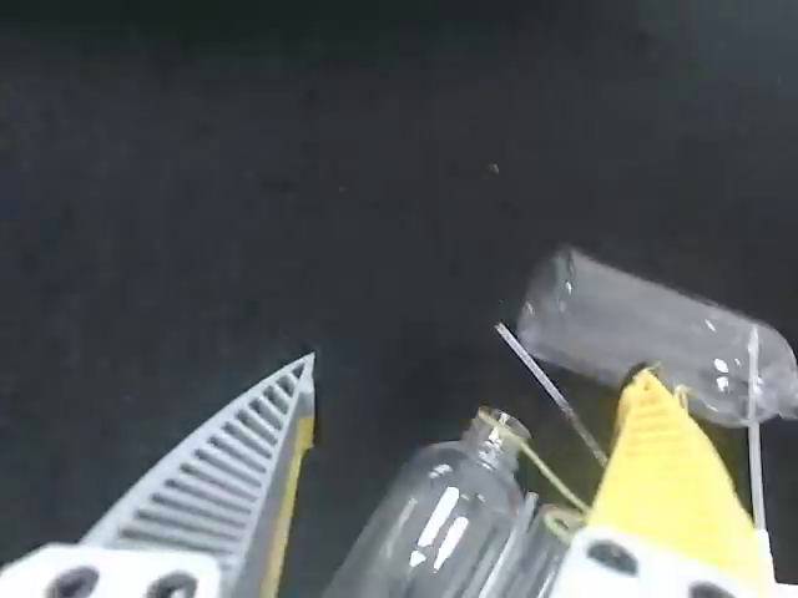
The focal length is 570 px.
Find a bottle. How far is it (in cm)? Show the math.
Pixel: (430, 542)
Endpoints: (385, 497), (492, 564)
Span in pixels = sqrt((492 - 385)**2 + (564 - 497)**2) = 126 px
Physical span ~ 3.7 cm
Distance from the camera = focal length * physical span / span in pixels = 570 * 3.7 / 126 = 16.7 cm
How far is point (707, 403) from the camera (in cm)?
20.6
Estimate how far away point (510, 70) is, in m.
0.273
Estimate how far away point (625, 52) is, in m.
0.289
